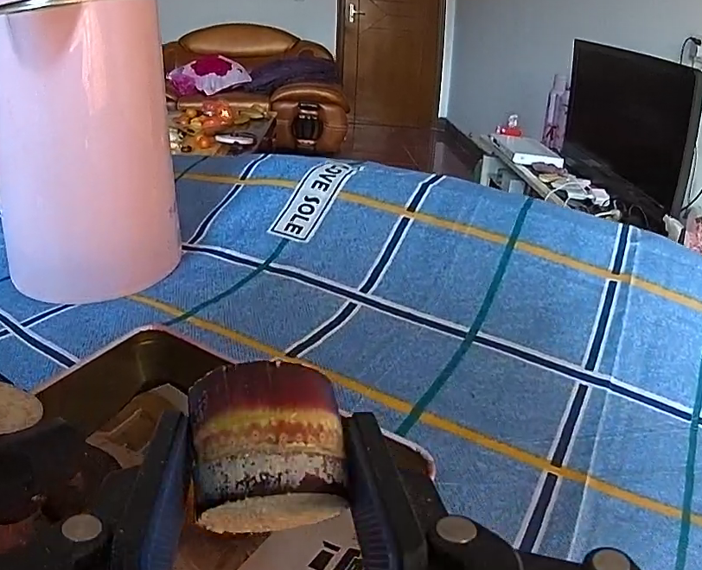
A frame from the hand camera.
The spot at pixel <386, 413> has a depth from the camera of 10.3 in.
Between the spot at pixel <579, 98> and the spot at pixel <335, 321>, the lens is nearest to the spot at pixel <335, 321>.
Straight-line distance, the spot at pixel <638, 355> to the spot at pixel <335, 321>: 7.7 in.
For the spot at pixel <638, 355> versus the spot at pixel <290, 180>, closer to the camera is the spot at pixel <638, 355>.
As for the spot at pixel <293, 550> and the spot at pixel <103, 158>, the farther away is the spot at pixel <103, 158>.
